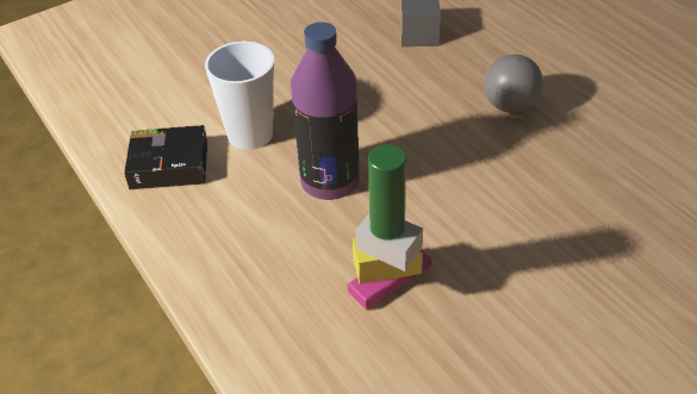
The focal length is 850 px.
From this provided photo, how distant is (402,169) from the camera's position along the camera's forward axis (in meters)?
0.707

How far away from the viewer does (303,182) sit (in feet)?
2.976

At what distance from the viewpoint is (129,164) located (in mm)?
912

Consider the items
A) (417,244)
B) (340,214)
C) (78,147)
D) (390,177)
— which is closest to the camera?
(390,177)

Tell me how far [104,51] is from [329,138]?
42.5 centimetres

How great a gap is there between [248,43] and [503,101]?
29.2 cm

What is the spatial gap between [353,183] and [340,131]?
0.274 feet

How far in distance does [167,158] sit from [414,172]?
0.268m

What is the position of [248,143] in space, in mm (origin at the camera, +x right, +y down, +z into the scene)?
(-113, -60, 954)

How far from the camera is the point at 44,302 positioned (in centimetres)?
200.6

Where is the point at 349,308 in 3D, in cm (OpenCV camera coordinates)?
(0.1, 10.5, 80.3)

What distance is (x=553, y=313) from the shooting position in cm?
79.2

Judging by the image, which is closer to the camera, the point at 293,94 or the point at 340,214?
the point at 293,94

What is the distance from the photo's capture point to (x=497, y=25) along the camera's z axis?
1115 mm

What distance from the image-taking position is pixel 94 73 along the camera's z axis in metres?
1.074

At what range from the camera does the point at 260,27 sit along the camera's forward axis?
1131 millimetres
